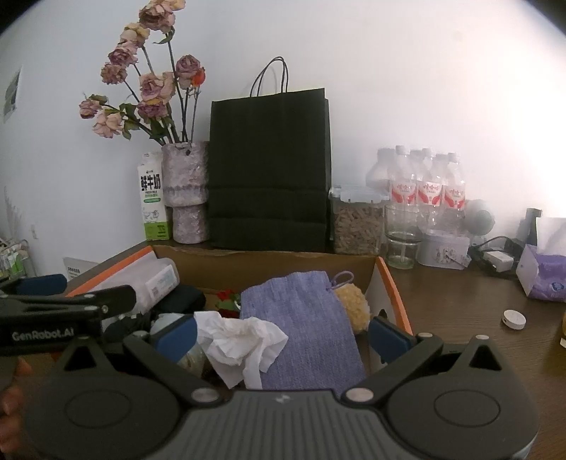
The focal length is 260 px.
distance camera the spot at (x=148, y=115)
Use cm. Just the number.
43.9
Distance of the spot at (x=242, y=110) from camera < 40 centimeters? Write 1 for yes and 0 for no.
0
How far does the spot at (x=148, y=115) sit from the spot at (x=97, y=199) (cm)? Just the number.
56.1
Estimate, in the real 3D scene, the distance from the spot at (x=420, y=364) to the spot at (x=236, y=75). Use cm. Just the number.
69.7
How far does the camera sit from the spot at (x=236, y=75) (cm)? Just the number.
54.3
